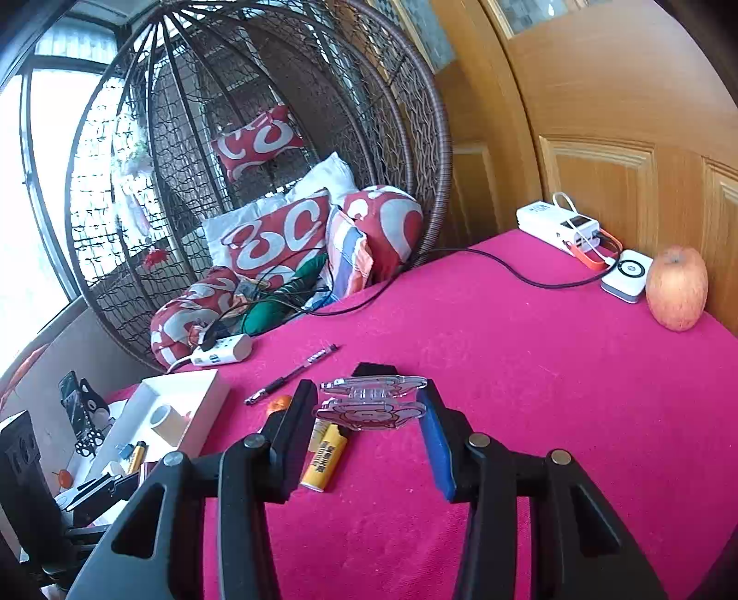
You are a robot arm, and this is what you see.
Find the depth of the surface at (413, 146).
I'd say 588 millimeters.
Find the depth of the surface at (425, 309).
I'd say 374 millimeters.
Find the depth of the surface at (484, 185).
I'd say 574 millimeters.
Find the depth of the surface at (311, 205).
I'd say 830 millimeters.
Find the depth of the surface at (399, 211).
I'd say 463 millimeters.
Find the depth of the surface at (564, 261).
I'd say 328 millimeters.
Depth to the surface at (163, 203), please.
749 millimeters or so.
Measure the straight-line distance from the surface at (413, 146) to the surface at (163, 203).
Around 831 millimeters.
